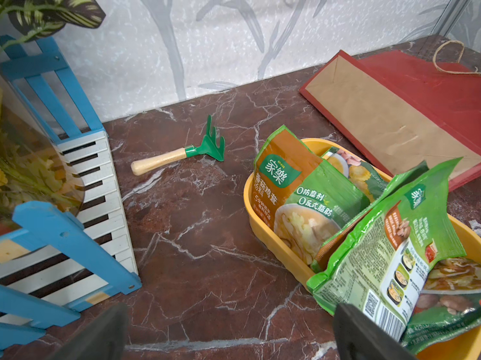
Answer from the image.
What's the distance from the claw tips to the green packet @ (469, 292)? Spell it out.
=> Twenty-three centimetres.
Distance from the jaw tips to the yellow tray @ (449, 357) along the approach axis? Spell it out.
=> Four centimetres.
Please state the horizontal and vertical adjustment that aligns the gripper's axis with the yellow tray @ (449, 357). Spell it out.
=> Right eighteen centimetres, down ten centimetres.
